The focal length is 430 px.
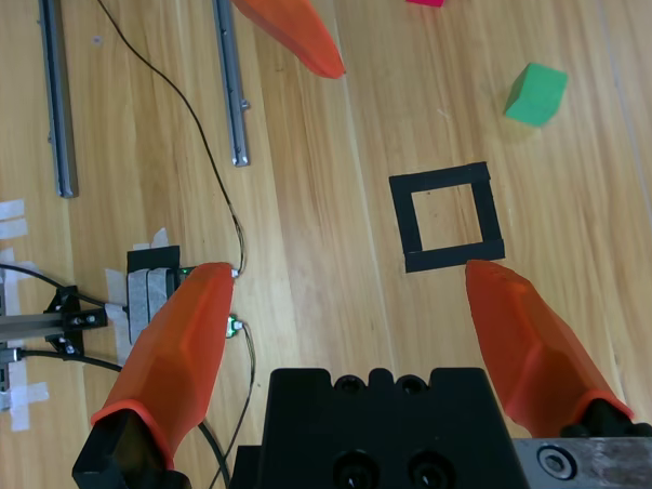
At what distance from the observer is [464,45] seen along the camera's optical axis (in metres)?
0.456

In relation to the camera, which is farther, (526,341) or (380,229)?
(380,229)

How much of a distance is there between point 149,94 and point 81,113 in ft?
0.254

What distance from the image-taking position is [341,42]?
1.516 ft

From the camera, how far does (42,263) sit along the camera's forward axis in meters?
0.447

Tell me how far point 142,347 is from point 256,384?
34.3 centimetres

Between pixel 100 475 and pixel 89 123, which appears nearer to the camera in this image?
pixel 100 475

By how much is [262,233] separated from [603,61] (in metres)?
0.407

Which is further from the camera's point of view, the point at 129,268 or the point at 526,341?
the point at 129,268

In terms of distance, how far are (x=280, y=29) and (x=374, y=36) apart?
1.173 ft

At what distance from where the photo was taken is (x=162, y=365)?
0.097 meters

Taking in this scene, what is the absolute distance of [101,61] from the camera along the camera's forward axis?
47.2 cm

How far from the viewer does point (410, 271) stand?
429 mm

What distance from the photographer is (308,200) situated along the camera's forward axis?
44.3 cm

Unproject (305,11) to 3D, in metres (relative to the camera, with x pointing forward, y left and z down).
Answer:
(0.143, 0.007, -0.078)

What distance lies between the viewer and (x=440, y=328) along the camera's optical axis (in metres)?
0.421

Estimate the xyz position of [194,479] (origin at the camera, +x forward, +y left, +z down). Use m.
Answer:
(0.414, 0.131, 0.233)

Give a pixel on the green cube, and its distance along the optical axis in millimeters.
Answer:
(535, 92), 404 millimeters
